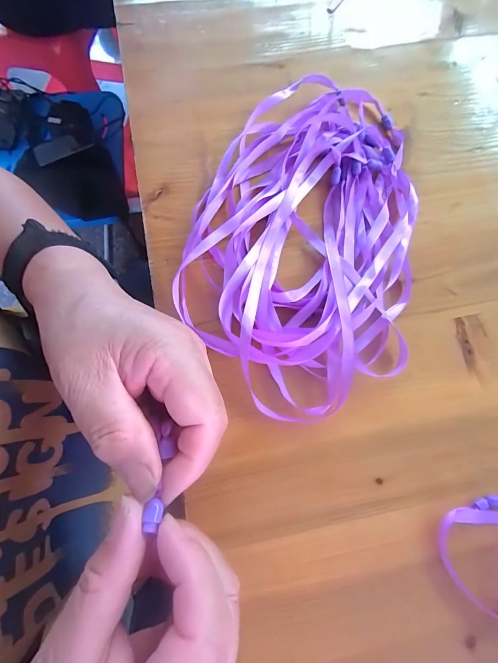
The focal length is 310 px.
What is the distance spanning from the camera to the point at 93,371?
136 millimetres

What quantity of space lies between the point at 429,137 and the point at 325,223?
0.159 meters

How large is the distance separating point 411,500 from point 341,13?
1.762 ft

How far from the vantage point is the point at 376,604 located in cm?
21.9

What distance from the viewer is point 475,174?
313 millimetres

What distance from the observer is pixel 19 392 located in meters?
0.184

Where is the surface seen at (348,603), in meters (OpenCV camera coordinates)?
(0.072, 0.194, 0.220)

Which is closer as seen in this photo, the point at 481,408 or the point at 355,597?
the point at 355,597

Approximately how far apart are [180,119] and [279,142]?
4.31 inches

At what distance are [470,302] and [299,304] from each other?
0.528 feet

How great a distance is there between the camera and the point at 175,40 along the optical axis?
361 mm

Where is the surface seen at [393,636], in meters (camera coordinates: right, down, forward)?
(0.101, 0.214, 0.215)

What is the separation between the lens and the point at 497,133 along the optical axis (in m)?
0.324

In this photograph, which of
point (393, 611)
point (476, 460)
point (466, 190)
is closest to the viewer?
point (393, 611)

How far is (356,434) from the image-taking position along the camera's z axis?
0.249 meters

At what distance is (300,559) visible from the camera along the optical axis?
22.7cm

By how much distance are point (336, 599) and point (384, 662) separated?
48 mm

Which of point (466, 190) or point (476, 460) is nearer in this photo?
point (476, 460)

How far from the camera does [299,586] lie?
0.223 metres

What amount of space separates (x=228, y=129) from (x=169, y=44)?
0.465 ft

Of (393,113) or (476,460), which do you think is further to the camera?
(393,113)

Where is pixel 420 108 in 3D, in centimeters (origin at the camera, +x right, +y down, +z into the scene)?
(18.6, -24.1, 32.8)

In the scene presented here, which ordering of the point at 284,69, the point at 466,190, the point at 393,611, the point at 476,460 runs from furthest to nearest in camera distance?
the point at 284,69 → the point at 466,190 → the point at 476,460 → the point at 393,611
